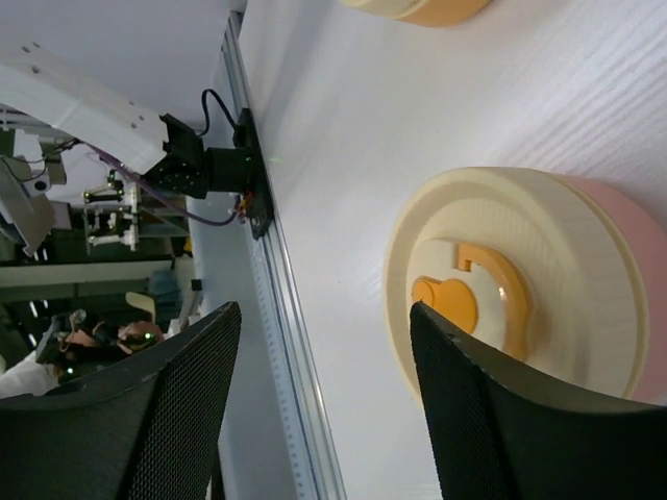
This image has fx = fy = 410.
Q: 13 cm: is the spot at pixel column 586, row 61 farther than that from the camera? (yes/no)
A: yes
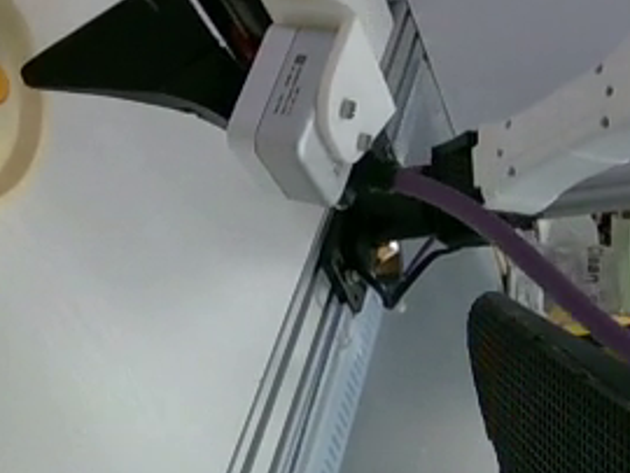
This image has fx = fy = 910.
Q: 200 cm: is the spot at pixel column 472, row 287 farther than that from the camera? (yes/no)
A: no
